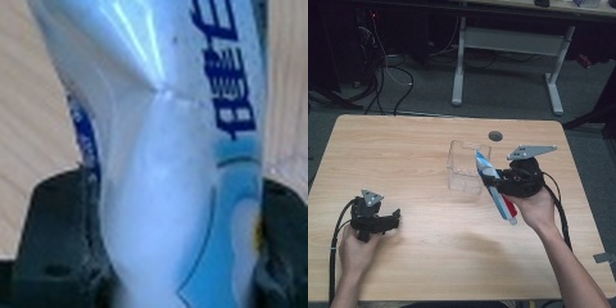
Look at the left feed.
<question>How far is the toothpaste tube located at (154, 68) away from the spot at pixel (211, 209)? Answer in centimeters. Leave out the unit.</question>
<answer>1.7</answer>
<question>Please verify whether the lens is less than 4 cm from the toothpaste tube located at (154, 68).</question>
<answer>no</answer>
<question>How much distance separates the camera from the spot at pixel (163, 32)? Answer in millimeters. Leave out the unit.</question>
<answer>76</answer>
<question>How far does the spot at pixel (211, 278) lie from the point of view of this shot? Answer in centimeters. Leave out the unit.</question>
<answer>7.8</answer>
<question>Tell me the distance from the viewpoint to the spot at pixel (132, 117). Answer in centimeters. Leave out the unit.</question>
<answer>7.8</answer>
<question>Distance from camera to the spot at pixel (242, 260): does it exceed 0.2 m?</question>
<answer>no</answer>
